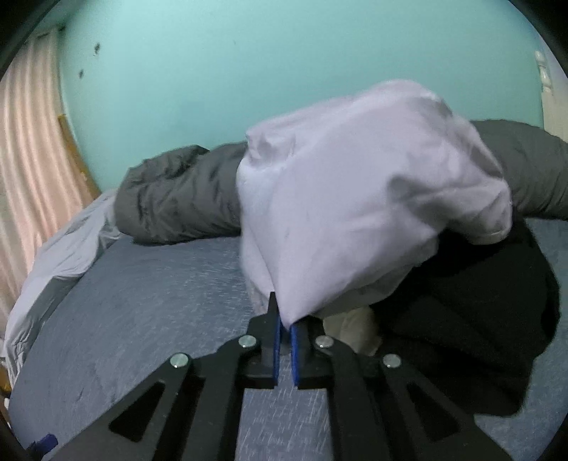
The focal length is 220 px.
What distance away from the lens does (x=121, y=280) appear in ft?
1.654

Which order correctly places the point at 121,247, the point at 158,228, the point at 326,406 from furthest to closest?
the point at 121,247
the point at 158,228
the point at 326,406

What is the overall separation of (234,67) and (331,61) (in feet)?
1.119

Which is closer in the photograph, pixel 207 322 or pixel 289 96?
pixel 207 322

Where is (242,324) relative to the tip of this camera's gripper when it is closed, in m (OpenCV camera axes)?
(-0.064, 0.088, 0.186)

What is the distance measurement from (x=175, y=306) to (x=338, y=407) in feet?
1.357

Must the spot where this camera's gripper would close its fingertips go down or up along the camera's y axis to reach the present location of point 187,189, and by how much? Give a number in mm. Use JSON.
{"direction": "up", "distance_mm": 173}

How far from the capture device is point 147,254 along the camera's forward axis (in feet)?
1.888

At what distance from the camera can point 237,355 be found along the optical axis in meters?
0.068

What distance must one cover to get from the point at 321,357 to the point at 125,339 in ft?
1.494

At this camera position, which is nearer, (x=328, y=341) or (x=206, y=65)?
(x=328, y=341)

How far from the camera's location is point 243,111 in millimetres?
676

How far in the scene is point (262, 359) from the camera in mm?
71

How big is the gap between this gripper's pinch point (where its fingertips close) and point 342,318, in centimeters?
12.2

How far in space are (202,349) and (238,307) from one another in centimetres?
9.4

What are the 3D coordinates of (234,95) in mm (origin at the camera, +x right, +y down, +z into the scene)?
(-181, -541, 644)

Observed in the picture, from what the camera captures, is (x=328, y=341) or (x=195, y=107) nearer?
(x=328, y=341)

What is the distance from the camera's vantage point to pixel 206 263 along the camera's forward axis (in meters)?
0.463

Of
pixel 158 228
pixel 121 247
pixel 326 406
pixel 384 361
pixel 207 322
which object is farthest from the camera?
pixel 121 247

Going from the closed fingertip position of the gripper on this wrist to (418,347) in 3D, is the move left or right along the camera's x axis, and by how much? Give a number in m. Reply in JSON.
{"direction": "right", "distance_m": 0.103}

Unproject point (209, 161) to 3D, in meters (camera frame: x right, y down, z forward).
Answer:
(-0.201, -0.223, 0.539)

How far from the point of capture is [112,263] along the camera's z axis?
60.3cm

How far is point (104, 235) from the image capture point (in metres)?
0.707

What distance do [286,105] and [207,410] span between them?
783 mm

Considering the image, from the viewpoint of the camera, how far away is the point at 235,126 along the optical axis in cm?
71.9

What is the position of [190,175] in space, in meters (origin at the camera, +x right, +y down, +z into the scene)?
(-0.252, -0.186, 0.527)

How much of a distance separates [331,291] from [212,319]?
29.8 cm
